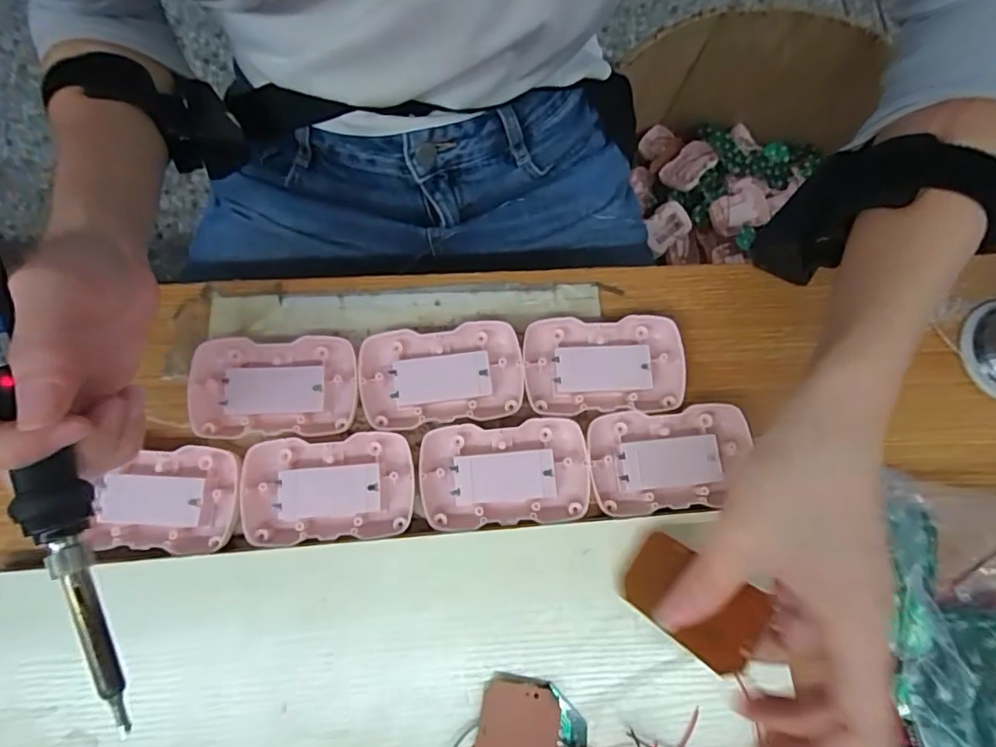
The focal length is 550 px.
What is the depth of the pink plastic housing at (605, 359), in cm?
31.4
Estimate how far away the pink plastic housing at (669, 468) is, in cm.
30.2
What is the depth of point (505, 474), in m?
0.29
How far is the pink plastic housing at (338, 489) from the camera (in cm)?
29.5
